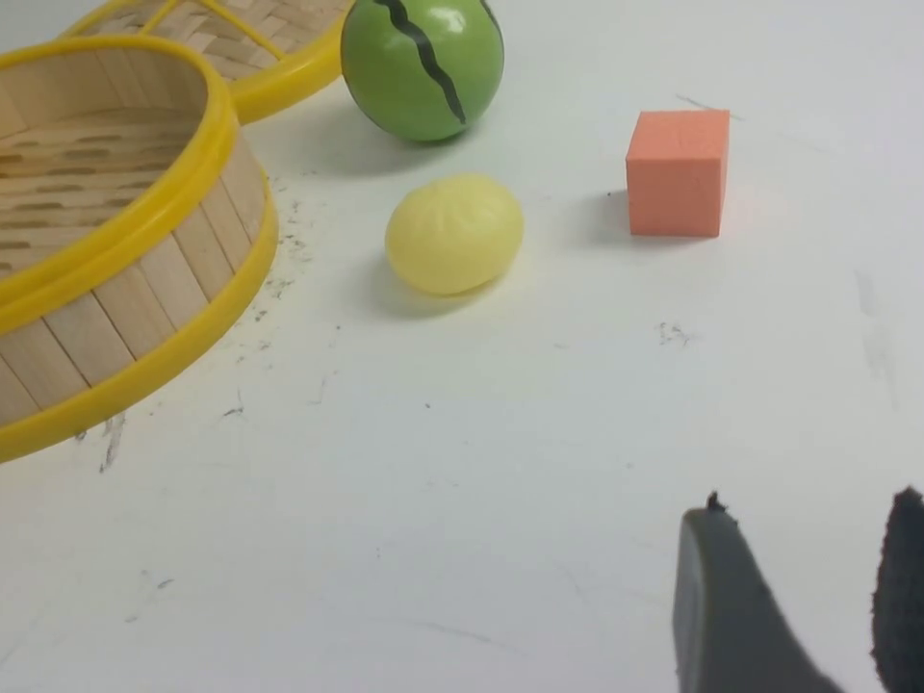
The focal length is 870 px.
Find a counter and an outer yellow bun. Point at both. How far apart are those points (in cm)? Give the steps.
Counter: pixel (502, 415), depth ≈ 28.5 cm
Outer yellow bun: pixel (454, 234), depth ≈ 30.9 cm
Gap in the image plane ≈ 6.5 cm
Depth gap = 30.9 - 28.5 = 2.4 cm
Total distance = sqrt(gap in the image plane^2 + depth gap^2) = sqrt(6.5^2 + 2.4^2) = 6.9 cm
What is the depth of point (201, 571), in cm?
26.9
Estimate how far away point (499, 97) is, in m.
0.432
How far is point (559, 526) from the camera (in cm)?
25.0
